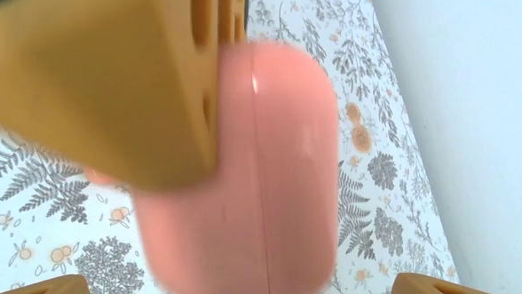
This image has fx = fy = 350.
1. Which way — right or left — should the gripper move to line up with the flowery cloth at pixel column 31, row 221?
Left.
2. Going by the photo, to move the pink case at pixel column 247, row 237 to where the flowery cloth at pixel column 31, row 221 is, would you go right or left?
Left.
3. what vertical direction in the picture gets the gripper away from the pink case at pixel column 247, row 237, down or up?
Down.
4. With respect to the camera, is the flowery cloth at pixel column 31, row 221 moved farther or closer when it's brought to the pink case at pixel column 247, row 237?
Closer.
